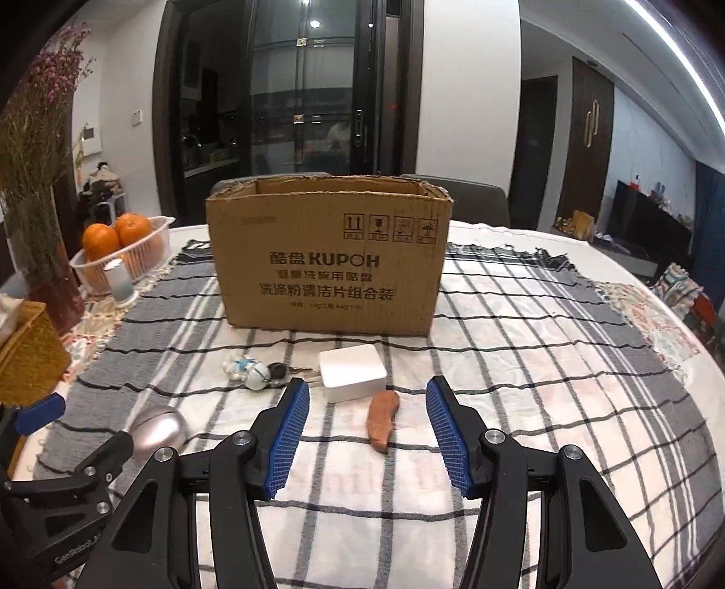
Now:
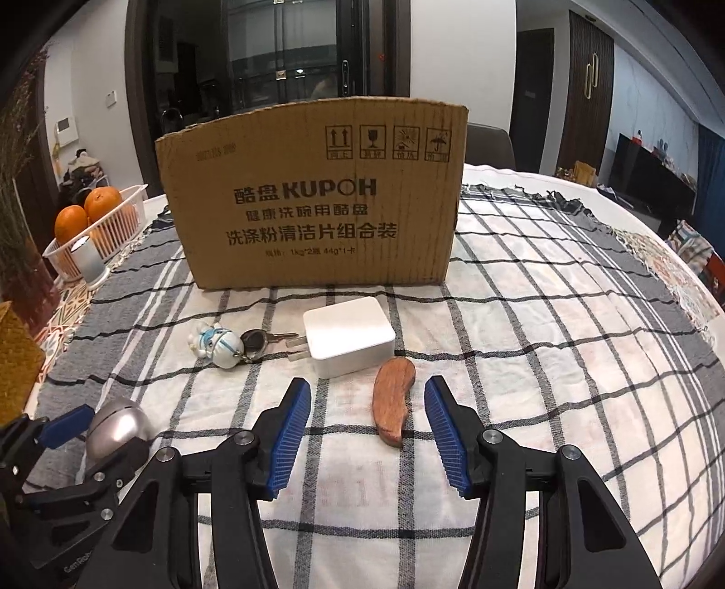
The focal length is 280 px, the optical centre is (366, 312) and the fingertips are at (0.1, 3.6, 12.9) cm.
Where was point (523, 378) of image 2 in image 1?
[486, 410]
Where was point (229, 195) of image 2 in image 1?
[266, 256]
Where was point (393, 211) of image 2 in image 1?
[391, 280]
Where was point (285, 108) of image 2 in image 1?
[314, 194]
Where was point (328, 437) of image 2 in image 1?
[333, 444]
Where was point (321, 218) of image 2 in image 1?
[336, 281]
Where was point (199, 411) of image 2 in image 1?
[231, 420]
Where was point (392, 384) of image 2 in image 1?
[382, 409]
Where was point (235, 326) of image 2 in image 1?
[262, 359]
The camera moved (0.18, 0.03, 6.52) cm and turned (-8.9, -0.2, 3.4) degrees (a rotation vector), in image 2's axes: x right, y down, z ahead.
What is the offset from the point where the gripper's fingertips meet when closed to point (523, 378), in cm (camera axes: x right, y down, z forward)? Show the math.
In image 1: (486, 410)
Lens distortion: too large to triangulate
Depth by eye ≈ 17.1 cm
Right of the camera ≈ 11.0 cm
Down from the camera ≈ 4.7 cm
From the fingertips = (right, down, depth) - fingertips = (11.0, 4.7, 17.1) - (0.1, 3.6, 12.9) = (10.9, 1.1, 4.2) cm
If I closed now, would that point be between the fingertips? no
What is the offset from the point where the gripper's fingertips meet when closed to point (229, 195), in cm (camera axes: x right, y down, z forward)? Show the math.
In image 1: (266, 256)
Lens distortion: too large to triangulate
Depth by eye ≈ 17.5 cm
Right of the camera ≈ -10.0 cm
Down from the camera ≈ -8.5 cm
From the fingertips = (right, down, depth) - fingertips = (-10.0, -8.5, 17.5) - (0.1, 3.6, 12.9) = (-10.1, -12.1, 4.6) cm
If I closed now, would that point be between the fingertips? no
